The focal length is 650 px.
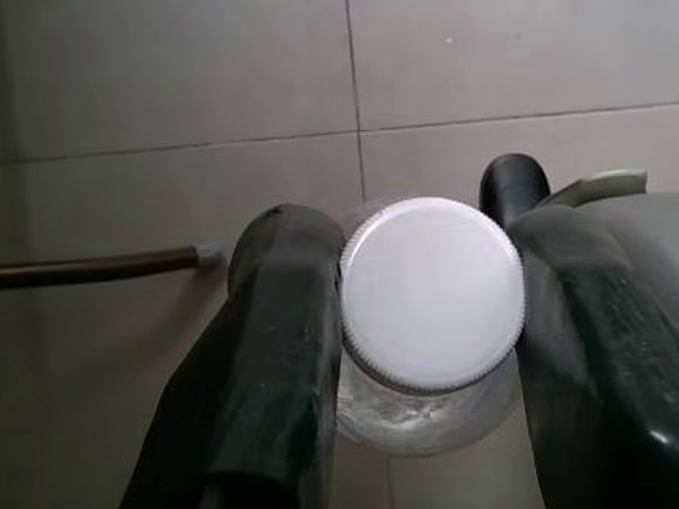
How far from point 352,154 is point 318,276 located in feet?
1.876

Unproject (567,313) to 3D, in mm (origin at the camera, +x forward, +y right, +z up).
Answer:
(72, 26, -7)

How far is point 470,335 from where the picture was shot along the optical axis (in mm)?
85

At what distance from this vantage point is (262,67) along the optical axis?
64.0 centimetres

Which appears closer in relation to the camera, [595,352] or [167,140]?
[595,352]

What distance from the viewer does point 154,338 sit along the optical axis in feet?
2.269

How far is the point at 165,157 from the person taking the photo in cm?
66.5

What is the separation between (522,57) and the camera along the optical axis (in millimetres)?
608

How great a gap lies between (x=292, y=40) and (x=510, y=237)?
58.0 cm

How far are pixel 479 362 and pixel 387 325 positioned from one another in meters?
0.013

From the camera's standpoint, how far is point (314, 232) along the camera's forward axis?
3.59 inches

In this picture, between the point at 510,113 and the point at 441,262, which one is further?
the point at 510,113

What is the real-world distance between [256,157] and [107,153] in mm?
155

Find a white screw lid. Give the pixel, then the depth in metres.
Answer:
(433, 298), 0.087 metres

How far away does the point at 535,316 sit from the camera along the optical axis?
8.3cm

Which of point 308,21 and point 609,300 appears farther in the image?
point 308,21

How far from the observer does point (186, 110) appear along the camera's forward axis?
0.655 metres

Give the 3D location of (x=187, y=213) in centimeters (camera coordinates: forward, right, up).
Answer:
(67.1, -15.4, 4.3)
